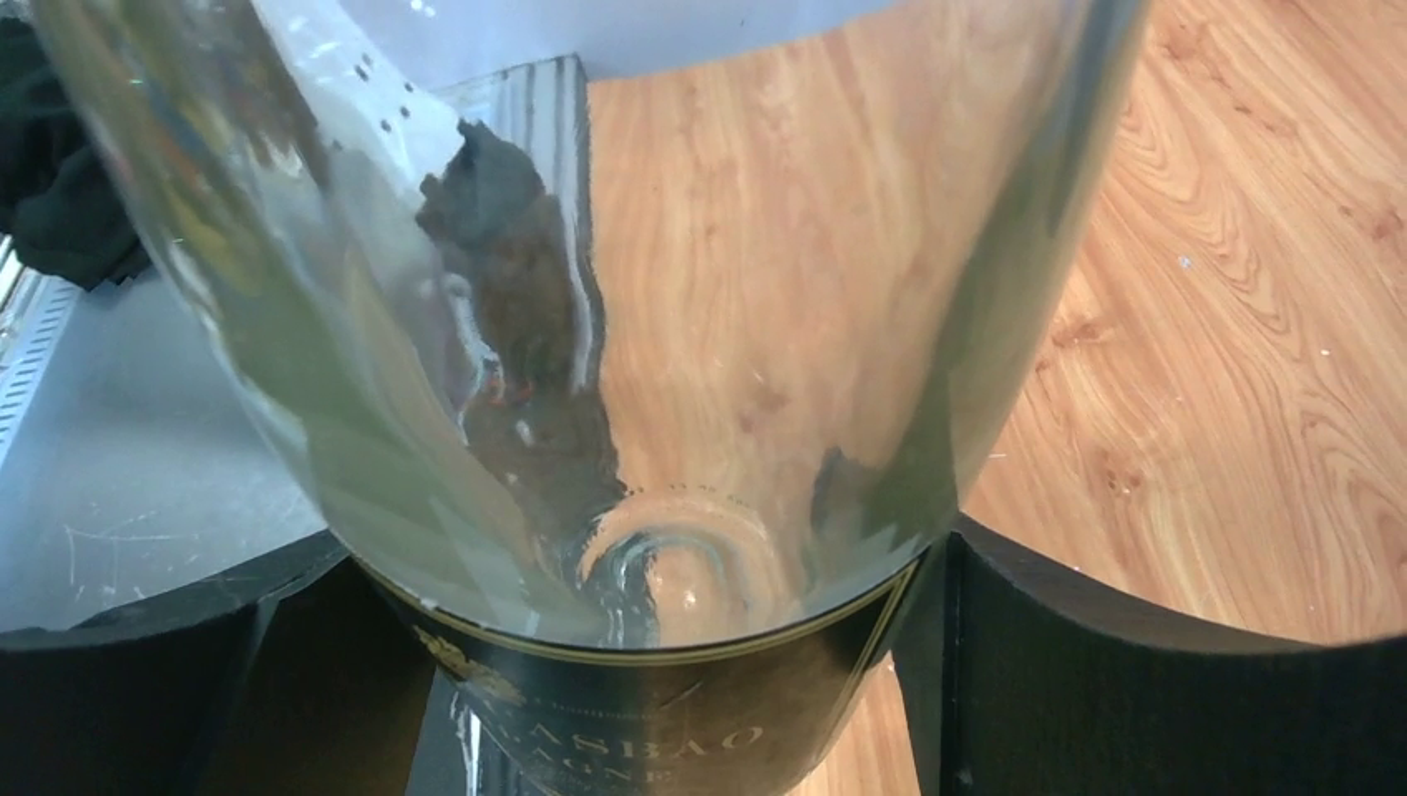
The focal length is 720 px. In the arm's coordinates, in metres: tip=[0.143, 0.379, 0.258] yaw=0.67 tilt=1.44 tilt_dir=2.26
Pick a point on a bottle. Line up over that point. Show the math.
Bottle: pixel (623, 314)
Spot straight below the gripper: (765, 694)
Gap right in the image ≈ 0.014 m (measured parallel to the ground, though from here the point appears left of the landing spot)
Gap up in the image ≈ -0.024 m (measured parallel to the ground, though from here the point appears above the landing spot)
Image right, in the arm's axes = (cos(yaw), sin(yaw)) = (cos(0.67), sin(0.67)) = (0.784, 0.621)
Image up, in the arm's axes = (-sin(yaw), cos(yaw)) = (-0.621, 0.784)
Move = gap right * image right + gap up * image up = 0.014 * (0.784, 0.621) + (-0.024) * (-0.621, 0.784) = (0.026, -0.010) m
Goal = tip + move = (0.143, 0.379) + (0.026, -0.010) = (0.169, 0.369) m
Length of the move = sqrt(0.026^2 + (-0.010)^2) = 0.028 m
Lined up before moving (within 0.02 m)? 0.028 >= 0.02, so no
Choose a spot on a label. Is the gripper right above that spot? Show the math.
Label: pixel (710, 720)
Spot straight below the gripper: (765, 694)
Gap right in the image ≈ 0.014 m (measured parallel to the ground, though from here the point appears left of the landing spot)
Gap up in the image ≈ -0.050 m
Image right, in the arm's axes = (cos(yaw), sin(yaw)) = (cos(0.67), sin(0.67)) = (0.784, 0.621)
Image up, in the arm's axes = (-sin(yaw), cos(yaw)) = (-0.621, 0.784)
Move = gap right * image right + gap up * image up = 0.014 * (0.784, 0.621) + (-0.050) * (-0.621, 0.784) = (0.042, -0.031) m
Goal = tip + move = (0.143, 0.379) + (0.042, -0.031) = (0.185, 0.348) m
Length of the move = sqrt(0.042^2 + (-0.031)^2) = 0.052 m
Lined up (within 0.02 m)? 0.052 >= 0.02, so no
